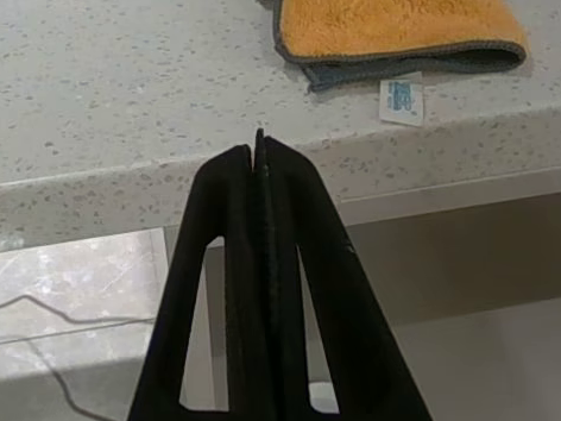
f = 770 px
From where this photo was taken, how far away is point x=37, y=88? 14.4 inches from the camera.
What's farther from the viewpoint: point x=535, y=49 or point x=113, y=358? Point x=113, y=358 is more distant.
Depth-wise, point x=73, y=414 or point x=17, y=207: which comes first? Point x=17, y=207 is closer to the camera.
